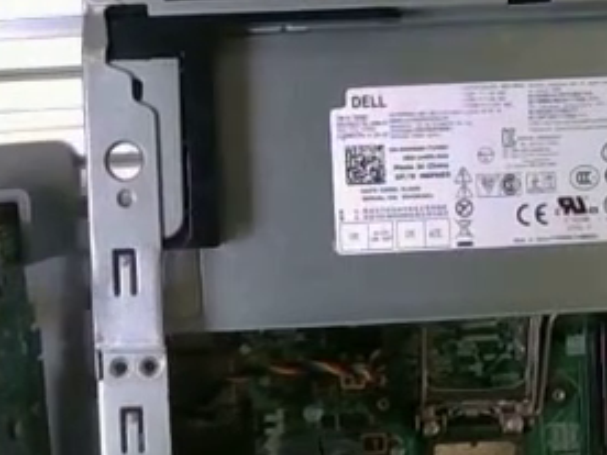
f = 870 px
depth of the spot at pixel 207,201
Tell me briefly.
Close to 211mm.
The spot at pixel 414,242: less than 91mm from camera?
no
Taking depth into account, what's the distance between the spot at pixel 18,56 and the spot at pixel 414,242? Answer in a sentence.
They're about 223mm apart.
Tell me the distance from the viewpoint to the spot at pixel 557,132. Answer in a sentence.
That's 226mm.
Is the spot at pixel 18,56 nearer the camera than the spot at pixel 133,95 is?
no
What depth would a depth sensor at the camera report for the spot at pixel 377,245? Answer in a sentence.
The spot at pixel 377,245 sits about 224mm away.
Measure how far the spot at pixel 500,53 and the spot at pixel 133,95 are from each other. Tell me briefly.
Straight line: 94mm.
